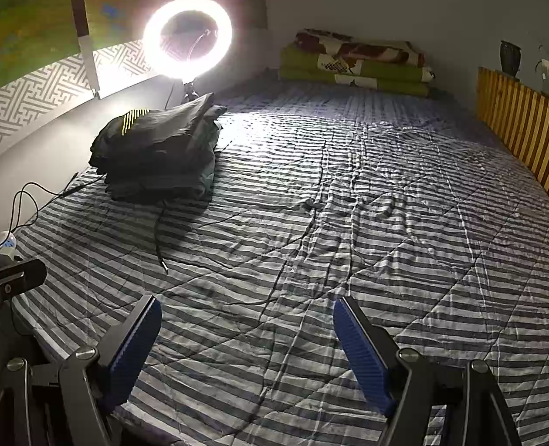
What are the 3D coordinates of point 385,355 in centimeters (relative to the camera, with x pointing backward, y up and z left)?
(-7.6, -4.4, -3.8)

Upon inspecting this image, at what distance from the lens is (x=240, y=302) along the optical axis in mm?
323

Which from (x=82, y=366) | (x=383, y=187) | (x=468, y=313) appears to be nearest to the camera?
(x=82, y=366)

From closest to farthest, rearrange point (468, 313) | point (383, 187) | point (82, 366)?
point (82, 366) < point (468, 313) < point (383, 187)

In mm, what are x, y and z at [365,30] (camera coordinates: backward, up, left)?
(-1410, 1301, -665)

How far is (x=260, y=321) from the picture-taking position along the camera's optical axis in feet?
0.99

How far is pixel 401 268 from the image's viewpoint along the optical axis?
0.35 m

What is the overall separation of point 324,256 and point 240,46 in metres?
1.43

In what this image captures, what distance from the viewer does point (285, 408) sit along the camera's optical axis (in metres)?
0.22

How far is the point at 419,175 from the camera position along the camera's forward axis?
533 millimetres

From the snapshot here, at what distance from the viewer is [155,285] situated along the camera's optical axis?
347 millimetres

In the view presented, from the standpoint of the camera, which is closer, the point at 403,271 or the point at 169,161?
the point at 403,271

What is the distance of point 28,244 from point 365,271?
72.5 centimetres

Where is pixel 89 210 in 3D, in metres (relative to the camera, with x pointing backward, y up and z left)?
(-0.512, 0.029, 0.426)

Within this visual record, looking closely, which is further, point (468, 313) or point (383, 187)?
point (383, 187)

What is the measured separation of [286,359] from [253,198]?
1.002ft

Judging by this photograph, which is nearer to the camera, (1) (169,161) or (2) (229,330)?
(2) (229,330)

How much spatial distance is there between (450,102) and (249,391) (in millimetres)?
1513

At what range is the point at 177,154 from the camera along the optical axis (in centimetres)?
45.4

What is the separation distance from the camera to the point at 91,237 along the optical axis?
0.44 meters

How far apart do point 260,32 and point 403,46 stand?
3.126 feet

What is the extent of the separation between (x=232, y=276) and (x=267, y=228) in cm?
10.9

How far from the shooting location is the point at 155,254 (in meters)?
0.40
